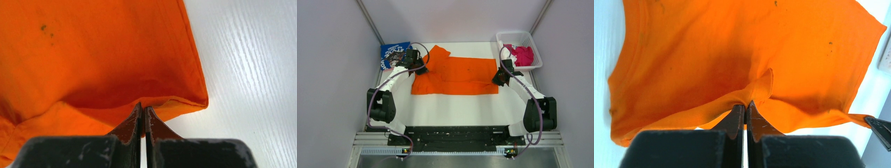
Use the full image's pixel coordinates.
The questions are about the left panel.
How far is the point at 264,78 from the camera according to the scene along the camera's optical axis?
6.89 inches

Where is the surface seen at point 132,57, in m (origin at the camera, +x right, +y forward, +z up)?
(-0.023, 0.215, 0.037)

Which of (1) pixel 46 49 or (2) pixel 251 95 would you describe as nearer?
(2) pixel 251 95

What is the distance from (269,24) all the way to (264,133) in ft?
0.445

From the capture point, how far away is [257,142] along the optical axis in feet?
0.665

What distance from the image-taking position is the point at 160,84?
0.706ft

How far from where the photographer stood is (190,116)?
0.219 m

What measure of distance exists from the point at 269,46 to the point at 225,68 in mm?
49

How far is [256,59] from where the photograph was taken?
17.1cm

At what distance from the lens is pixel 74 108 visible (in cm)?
27.4

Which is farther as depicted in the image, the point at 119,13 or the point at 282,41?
the point at 119,13

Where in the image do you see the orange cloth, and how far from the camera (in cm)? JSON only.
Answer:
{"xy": [87, 59], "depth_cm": 23.9}

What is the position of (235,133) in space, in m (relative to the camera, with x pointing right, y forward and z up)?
(0.120, 0.208, -0.069)

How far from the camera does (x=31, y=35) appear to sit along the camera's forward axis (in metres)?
0.256

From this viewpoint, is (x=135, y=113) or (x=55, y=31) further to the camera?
(x=55, y=31)

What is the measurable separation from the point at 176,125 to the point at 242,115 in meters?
0.090

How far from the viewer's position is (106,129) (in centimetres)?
26.7

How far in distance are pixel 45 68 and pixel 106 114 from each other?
0.458 feet
